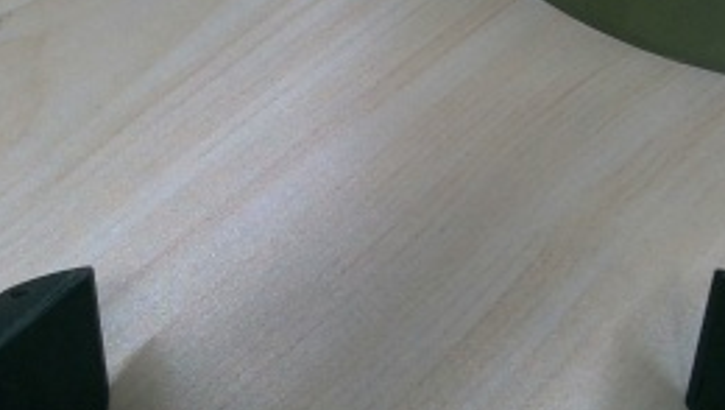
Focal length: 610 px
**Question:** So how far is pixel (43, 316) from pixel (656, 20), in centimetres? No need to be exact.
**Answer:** ~13 cm

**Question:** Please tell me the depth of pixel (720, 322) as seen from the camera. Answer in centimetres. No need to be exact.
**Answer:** 8 cm.

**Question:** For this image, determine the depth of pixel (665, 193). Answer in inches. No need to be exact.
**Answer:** Close to 5 in.

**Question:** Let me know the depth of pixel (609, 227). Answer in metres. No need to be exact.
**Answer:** 0.11 m.

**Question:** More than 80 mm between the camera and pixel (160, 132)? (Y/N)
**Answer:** Y

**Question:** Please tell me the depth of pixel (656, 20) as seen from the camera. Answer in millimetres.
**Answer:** Roughly 129 mm from the viewpoint.

